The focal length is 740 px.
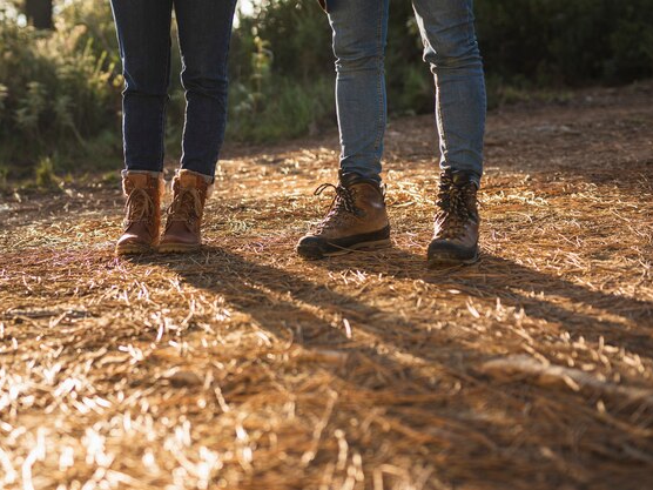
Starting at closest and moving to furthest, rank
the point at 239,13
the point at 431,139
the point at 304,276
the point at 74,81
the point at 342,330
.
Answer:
1. the point at 342,330
2. the point at 304,276
3. the point at 431,139
4. the point at 74,81
5. the point at 239,13

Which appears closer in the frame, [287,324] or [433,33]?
[287,324]

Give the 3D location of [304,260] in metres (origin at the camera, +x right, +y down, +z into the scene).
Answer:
(-0.07, 0.05, 2.29)

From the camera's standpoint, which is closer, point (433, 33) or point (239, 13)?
point (433, 33)

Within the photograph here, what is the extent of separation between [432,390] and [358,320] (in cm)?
40

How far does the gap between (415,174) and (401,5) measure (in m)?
4.96

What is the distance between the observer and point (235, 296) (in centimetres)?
192

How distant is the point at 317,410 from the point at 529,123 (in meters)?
4.95

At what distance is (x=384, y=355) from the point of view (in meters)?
1.46

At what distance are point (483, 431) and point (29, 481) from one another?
0.69 meters

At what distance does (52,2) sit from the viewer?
10129 mm

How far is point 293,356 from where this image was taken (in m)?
1.47

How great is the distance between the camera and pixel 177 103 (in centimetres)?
669

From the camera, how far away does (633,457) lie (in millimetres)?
1064

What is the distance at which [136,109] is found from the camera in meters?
2.48

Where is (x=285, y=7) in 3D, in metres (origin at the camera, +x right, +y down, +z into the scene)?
(-0.47, -2.73, 8.50)

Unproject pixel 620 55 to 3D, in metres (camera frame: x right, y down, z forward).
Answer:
(3.09, -1.99, 7.76)

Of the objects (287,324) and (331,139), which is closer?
(287,324)

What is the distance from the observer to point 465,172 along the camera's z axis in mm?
2192

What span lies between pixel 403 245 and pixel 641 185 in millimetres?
1220

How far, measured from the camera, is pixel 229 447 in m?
1.15

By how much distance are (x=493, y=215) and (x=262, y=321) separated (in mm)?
1365

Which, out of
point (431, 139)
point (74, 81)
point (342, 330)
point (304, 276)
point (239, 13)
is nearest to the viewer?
point (342, 330)
